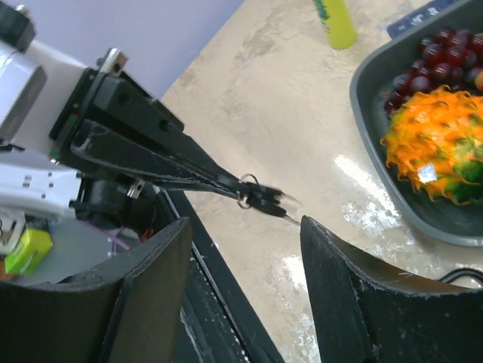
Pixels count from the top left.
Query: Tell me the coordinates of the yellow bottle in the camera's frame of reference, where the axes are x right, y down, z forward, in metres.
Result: 0.123, -0.242, 0.416
